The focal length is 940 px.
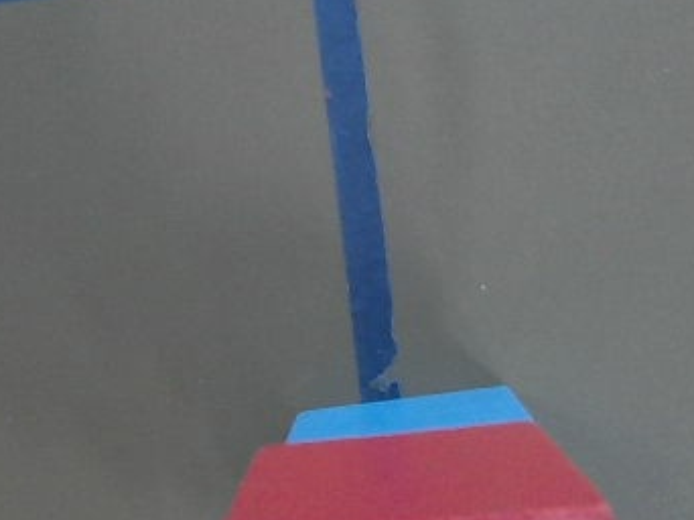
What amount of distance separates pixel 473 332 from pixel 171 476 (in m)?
0.078

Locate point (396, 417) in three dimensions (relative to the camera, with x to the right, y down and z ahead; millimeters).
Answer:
(10, 31, 187)

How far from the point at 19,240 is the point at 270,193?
0.060m

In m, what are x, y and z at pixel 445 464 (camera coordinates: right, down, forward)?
(0.016, 0.032, 0.151)

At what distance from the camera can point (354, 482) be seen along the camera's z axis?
0.480 ft

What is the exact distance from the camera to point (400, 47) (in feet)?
0.706

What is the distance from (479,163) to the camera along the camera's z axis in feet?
0.708

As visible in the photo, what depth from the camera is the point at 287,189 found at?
0.218m

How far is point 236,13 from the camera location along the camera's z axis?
216 mm

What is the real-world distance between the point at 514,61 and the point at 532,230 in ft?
0.128

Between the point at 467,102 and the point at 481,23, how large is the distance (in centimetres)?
1.8

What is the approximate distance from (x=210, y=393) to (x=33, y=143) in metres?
0.071

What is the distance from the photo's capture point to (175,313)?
8.69 inches

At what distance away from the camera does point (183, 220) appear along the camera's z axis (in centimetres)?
21.9

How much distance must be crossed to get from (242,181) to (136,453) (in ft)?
0.224

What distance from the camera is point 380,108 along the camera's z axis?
0.216m

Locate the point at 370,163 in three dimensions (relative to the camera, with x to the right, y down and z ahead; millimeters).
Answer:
(5, -22, 217)

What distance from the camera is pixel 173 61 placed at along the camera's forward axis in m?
0.217
